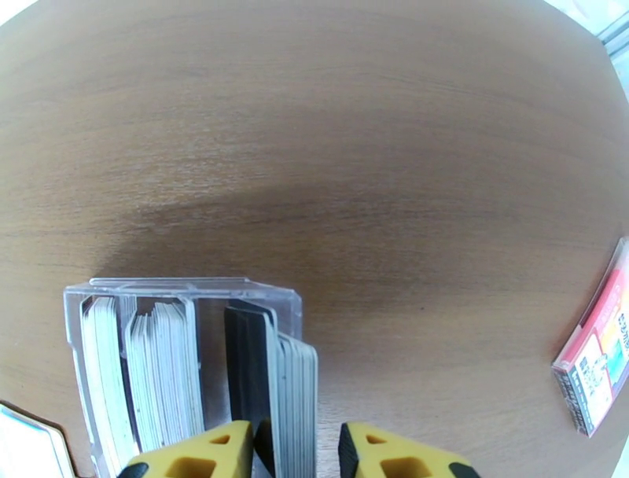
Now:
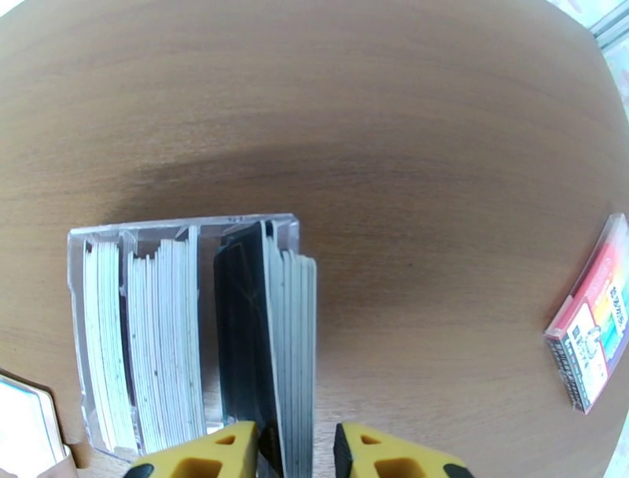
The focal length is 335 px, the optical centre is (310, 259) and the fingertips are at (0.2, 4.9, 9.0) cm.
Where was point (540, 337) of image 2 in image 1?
[548, 369]
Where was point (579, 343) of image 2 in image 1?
[586, 373]
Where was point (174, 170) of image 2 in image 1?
[176, 213]
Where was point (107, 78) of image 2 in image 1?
[101, 106]
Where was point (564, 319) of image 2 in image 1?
[572, 351]
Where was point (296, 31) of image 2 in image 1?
[301, 53]
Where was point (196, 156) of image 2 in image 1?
[198, 197]
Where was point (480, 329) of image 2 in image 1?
[489, 367]
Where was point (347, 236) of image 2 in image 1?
[358, 282]
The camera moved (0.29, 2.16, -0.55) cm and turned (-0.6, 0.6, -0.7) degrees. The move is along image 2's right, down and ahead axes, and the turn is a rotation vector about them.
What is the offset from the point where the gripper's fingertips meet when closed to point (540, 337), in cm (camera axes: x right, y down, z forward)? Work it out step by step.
Same point in image 1: (548, 369)
Lens distortion: too large to triangulate
Depth by eye ≈ 17.6 cm
Right of the camera ≈ 15.5 cm
Down from the camera ≈ 5.2 cm
Offset = (right, down, depth) - fingertips = (15.5, 5.2, 17.6) - (0.2, 4.9, 9.0) = (15.3, 0.3, 8.6) cm
Would the fingertips close on that exact spot? no
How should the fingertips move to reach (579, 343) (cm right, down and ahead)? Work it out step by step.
Same point in image 1: (586, 373)
Lens distortion: too large to triangulate
Depth by eye ≈ 16.0 cm
Right of the camera ≈ 18.5 cm
Down from the camera ≈ 5.7 cm
Offset = (right, down, depth) - fingertips = (18.5, 5.7, 16.0) - (0.2, 4.9, 9.0) = (18.3, 0.8, 7.0) cm
Would the fingertips close on that exact spot? no
